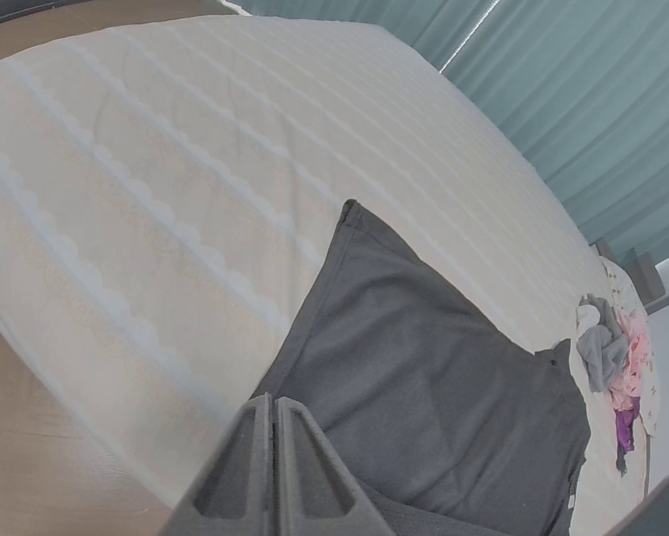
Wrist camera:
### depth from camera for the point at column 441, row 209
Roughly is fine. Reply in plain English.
The depth is 444 mm.

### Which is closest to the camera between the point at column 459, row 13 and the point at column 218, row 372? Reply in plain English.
The point at column 218, row 372 is closest.

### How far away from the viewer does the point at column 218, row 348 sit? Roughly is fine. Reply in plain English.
I'd say 190 mm.

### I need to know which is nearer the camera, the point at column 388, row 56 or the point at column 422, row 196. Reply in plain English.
I'd say the point at column 422, row 196.

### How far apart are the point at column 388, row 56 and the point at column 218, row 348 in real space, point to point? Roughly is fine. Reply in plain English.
About 965 mm.

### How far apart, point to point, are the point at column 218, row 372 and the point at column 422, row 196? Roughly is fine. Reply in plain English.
I'd say 369 mm.

